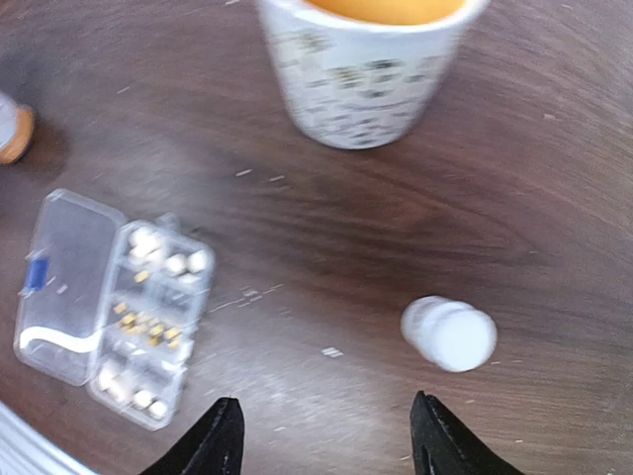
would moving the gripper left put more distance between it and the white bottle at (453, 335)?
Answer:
Yes
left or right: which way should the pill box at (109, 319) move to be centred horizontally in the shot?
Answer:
Right
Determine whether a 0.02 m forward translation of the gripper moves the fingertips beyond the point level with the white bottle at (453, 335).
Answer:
No
